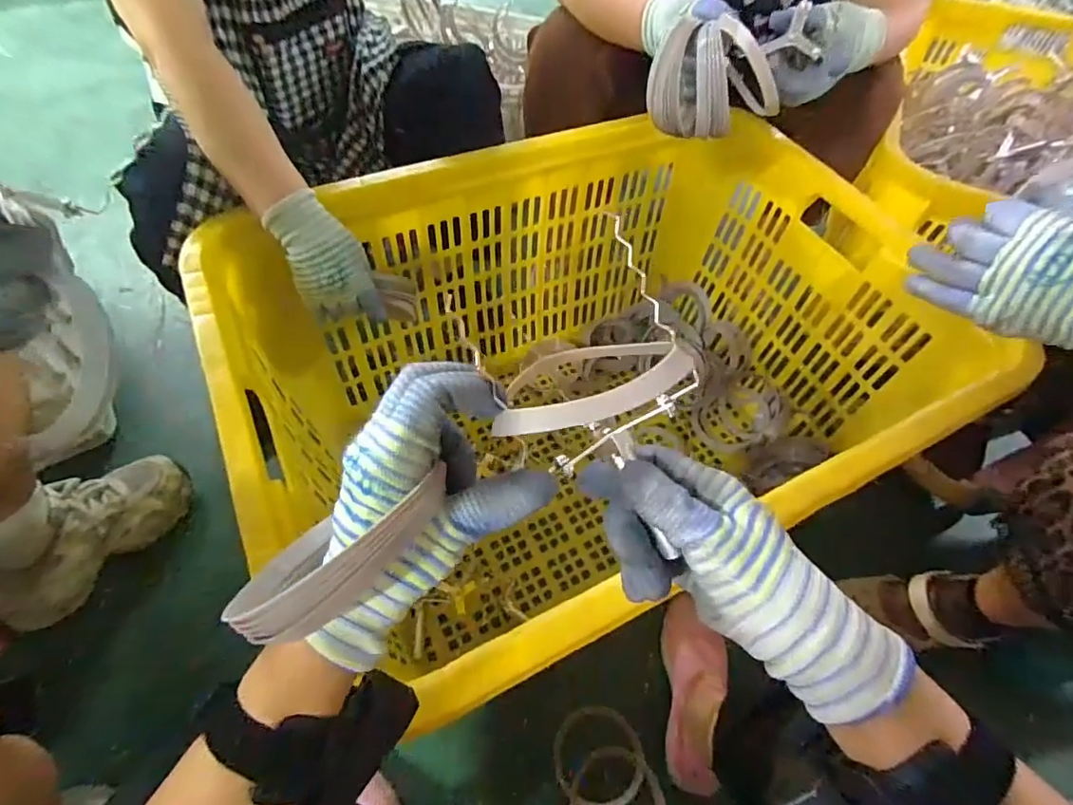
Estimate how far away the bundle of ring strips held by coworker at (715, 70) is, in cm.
57.2
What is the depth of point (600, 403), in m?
0.257
